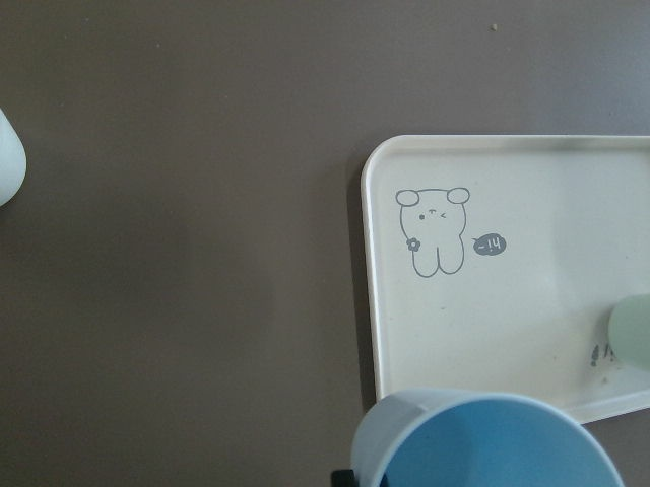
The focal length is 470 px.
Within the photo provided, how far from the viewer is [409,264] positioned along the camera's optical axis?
1.094ft

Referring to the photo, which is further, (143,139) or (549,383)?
(549,383)

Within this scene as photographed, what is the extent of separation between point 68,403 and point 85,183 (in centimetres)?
12.7

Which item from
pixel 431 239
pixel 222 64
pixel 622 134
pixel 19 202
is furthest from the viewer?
pixel 622 134

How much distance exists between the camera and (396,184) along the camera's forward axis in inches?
13.11

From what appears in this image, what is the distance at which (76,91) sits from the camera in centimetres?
27.6

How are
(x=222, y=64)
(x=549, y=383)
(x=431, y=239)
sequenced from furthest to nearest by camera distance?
(x=549, y=383) > (x=431, y=239) > (x=222, y=64)

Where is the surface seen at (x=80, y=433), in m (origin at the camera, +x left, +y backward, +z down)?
(0.140, -0.270, 0.108)

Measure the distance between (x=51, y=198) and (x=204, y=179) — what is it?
0.09 metres

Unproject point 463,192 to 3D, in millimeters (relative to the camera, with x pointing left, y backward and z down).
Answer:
(-102, -349, -40)

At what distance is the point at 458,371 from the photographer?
1.122ft

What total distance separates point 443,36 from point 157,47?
203 mm

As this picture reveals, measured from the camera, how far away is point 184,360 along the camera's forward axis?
288 millimetres

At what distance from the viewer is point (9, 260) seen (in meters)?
0.26

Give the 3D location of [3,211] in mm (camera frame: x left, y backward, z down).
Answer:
(180, -263, -19)

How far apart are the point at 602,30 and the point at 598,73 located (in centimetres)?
3.8

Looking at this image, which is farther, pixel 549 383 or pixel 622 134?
pixel 622 134

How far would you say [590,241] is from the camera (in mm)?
382

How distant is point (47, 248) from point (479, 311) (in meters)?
0.29

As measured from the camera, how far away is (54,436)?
26.6cm

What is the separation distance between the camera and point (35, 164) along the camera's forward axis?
268 millimetres

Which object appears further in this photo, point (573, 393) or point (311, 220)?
point (573, 393)

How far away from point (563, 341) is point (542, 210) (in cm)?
10.4
